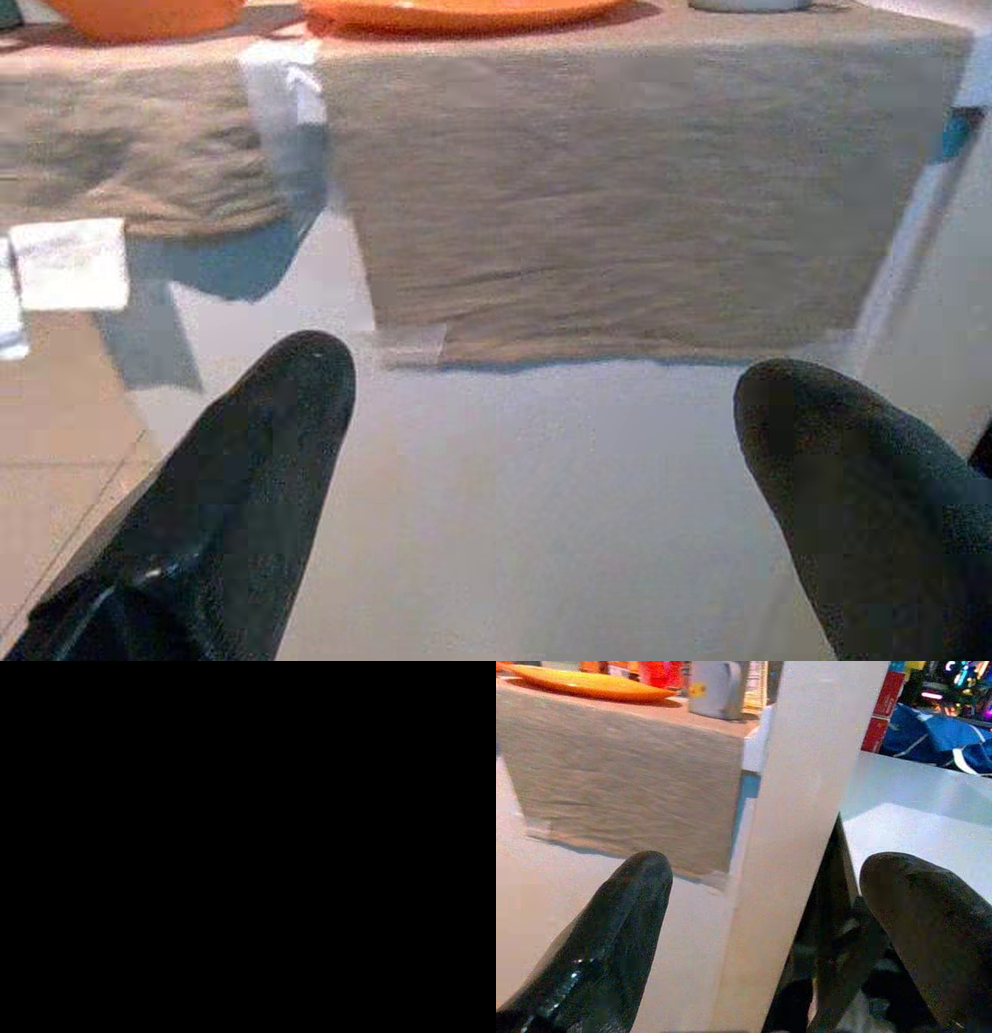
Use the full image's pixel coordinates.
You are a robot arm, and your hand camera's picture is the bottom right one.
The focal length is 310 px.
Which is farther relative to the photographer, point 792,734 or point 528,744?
point 528,744

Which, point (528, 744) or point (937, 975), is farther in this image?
point (528, 744)

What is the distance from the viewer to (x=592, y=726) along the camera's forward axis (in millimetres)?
355

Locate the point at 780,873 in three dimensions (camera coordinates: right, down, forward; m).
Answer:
(0.046, 0.038, 0.396)

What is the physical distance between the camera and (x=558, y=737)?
1.222ft

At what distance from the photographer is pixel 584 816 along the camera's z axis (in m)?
0.428

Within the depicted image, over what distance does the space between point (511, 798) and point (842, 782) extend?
449mm

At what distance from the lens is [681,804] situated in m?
0.381

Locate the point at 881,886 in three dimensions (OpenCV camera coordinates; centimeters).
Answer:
(4.1, 1.3, 9.3)

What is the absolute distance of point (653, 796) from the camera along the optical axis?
38.2 centimetres

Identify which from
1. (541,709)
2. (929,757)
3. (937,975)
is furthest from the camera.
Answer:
(929,757)

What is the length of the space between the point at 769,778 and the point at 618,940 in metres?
0.297

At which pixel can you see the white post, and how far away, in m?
(806,831), 0.363 m

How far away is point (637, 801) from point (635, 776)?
3.3 cm

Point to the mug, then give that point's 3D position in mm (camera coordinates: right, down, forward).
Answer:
(717, 688), at (-35, -202, 406)

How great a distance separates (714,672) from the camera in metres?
0.398

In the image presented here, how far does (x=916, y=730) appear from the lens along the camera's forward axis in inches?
34.28

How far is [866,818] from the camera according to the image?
39.2 centimetres

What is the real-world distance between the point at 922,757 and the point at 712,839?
2.539ft
